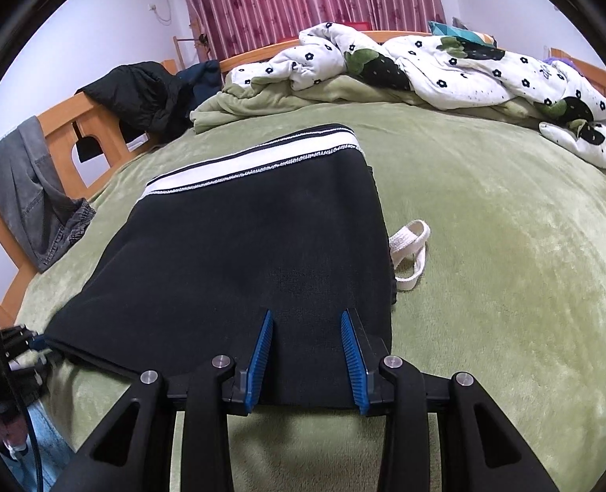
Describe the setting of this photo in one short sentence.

It is a bedroom, with a wooden-framed bed and pinkish striped curtains behind it.

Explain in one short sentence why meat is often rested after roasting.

Resting lets the meat hold on to more of its juices when it is cut.

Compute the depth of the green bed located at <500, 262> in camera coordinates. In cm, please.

15.2 cm.

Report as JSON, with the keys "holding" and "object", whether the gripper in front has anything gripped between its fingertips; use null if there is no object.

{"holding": false, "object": null}

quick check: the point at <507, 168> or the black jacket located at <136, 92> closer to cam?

The point at <507, 168>.

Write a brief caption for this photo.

Gripper facing dark folded fabric

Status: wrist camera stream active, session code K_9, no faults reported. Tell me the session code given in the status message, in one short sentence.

The session code is K_9.

